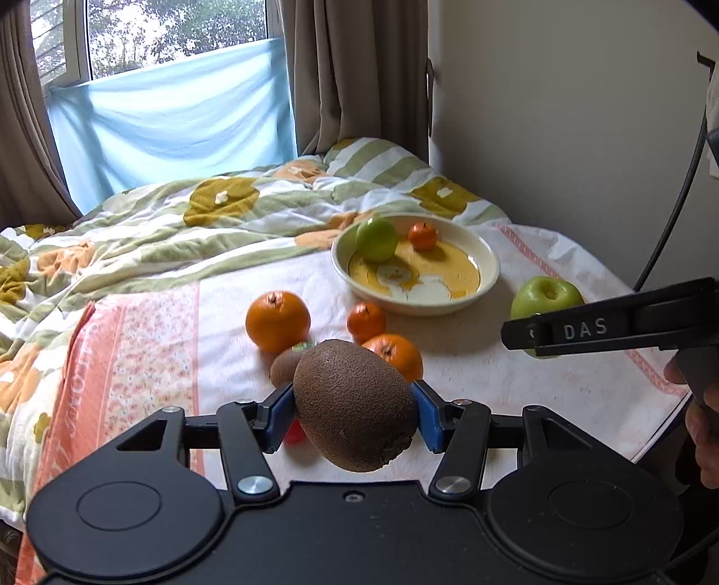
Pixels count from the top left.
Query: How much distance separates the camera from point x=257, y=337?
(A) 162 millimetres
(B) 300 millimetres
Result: (B)
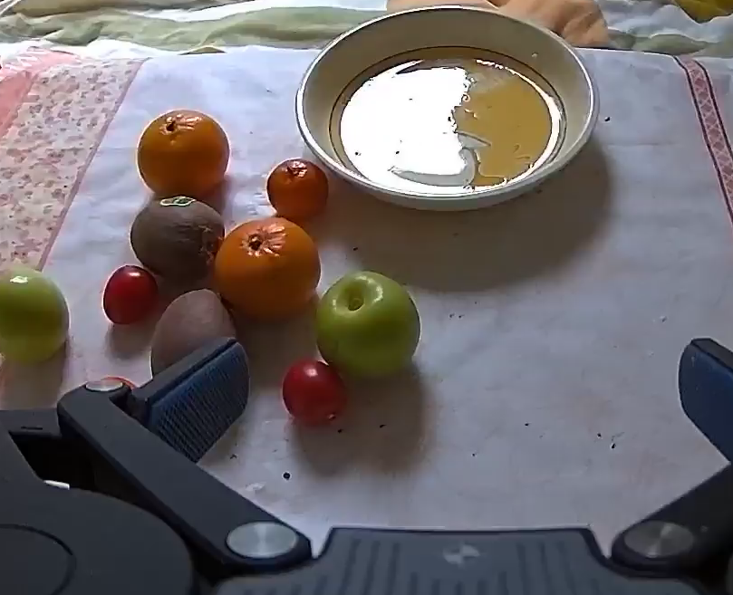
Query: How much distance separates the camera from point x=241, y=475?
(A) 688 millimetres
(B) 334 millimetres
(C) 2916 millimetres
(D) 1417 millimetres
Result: (B)
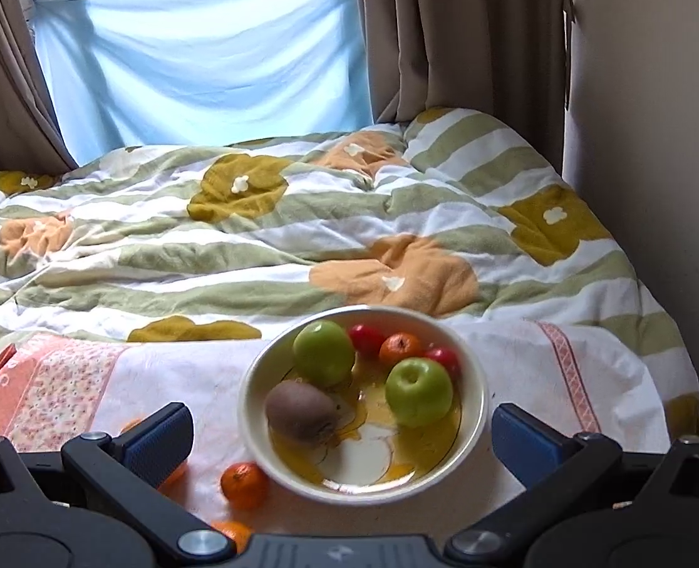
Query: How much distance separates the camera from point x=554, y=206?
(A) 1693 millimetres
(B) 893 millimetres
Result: (B)
